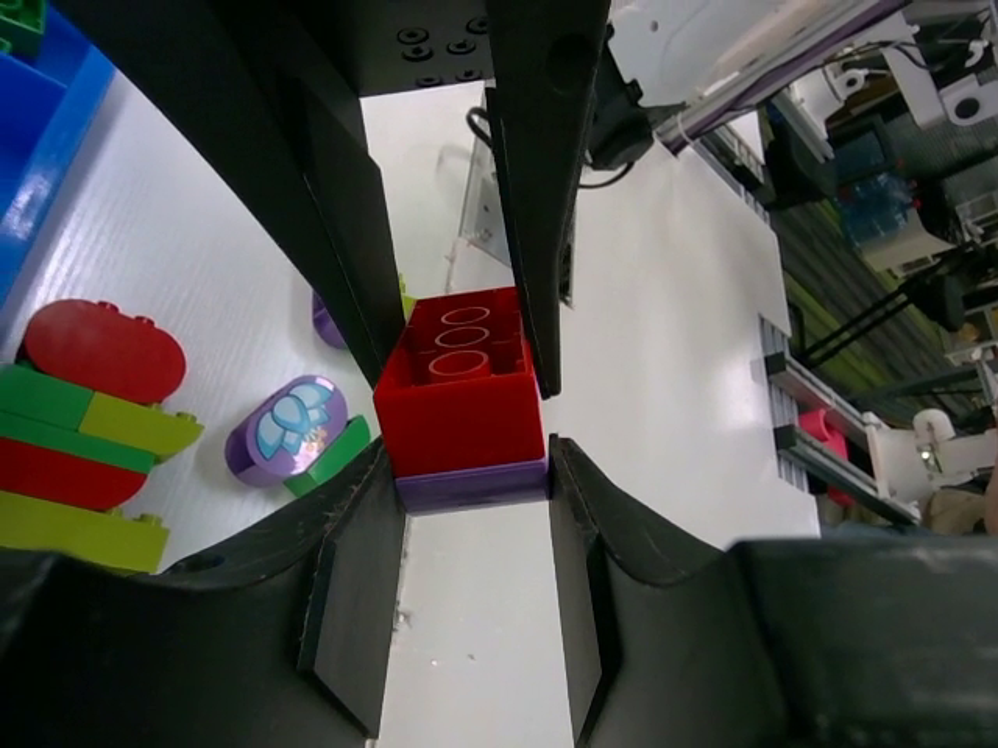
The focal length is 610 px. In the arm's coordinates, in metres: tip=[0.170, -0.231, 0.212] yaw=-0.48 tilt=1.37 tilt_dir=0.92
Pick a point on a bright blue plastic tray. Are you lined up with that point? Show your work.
Bright blue plastic tray: pixel (50, 94)
Where the gripper would land if it went straight down: (216, 556)
Gap right in the image ≈ -0.117 m
Gap up in the image ≈ 0.173 m
Image right, in the arm's axes = (cos(yaw), sin(yaw)) = (cos(-0.48), sin(-0.48)) = (0.887, -0.462)
Image up, in the arm's axes = (-sin(yaw), cos(yaw)) = (0.462, 0.887)
Move = gap right × image right + gap up × image up = -0.117 × (0.887, -0.462) + 0.173 × (0.462, 0.887) = (-0.024, 0.208) m
Target = tip + move = (0.170, -0.231) + (-0.024, 0.208) = (0.146, -0.023) m
Length of the move = √((-0.024)² + 0.208²) = 0.209 m
Lined up (within 0.02 m)? 0.209 ≥ 0.02, so no
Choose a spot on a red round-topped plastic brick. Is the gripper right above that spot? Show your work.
Red round-topped plastic brick: pixel (84, 343)
Where the gripper would land if it went straight down: (216, 556)
Gap right in the image ≈ -0.078 m
Gap up in the image ≈ 0.079 m
Image right, in the arm's axes = (cos(yaw), sin(yaw)) = (cos(-0.48), sin(-0.48)) = (0.887, -0.462)
Image up, in the arm's axes = (-sin(yaw), cos(yaw)) = (0.462, 0.887)
Move = gap right × image right + gap up × image up = -0.078 × (0.887, -0.462) + 0.079 × (0.462, 0.887) = (-0.033, 0.106) m
Target = tip + move = (0.170, -0.231) + (-0.033, 0.106) = (0.137, -0.125) m
Length of the move = √((-0.033)² + 0.106²) = 0.111 m
Lined up (within 0.02 m)? 0.111 ≥ 0.02, so no
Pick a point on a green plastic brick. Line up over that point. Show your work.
Green plastic brick: pixel (354, 437)
Where the gripper would land if it went straight down: (216, 556)
Gap right in the image ≈ 0.054 m
Gap up in the image ≈ 0.067 m
Image right, in the arm's axes = (cos(yaw), sin(yaw)) = (cos(-0.48), sin(-0.48)) = (0.887, -0.462)
Image up, in the arm's axes = (-sin(yaw), cos(yaw)) = (0.462, 0.887)
Move = gap right × image right + gap up × image up = 0.054 × (0.887, -0.462) + 0.067 × (0.462, 0.887) = (0.079, 0.034) m
Target = tip + move = (0.170, -0.231) + (0.079, 0.034) = (0.249, -0.197) m
Length of the move = √(0.079² + 0.034²) = 0.086 m
Lined up already (within 0.02 m)? 0.086 ≥ 0.02, so no
